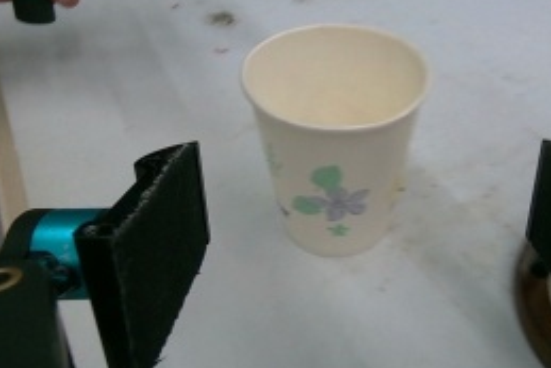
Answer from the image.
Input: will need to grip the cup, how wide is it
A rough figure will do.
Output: 0.06 meters
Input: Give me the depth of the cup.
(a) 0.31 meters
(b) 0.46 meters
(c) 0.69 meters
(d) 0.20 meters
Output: d
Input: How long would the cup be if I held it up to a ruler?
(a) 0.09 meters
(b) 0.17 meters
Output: a
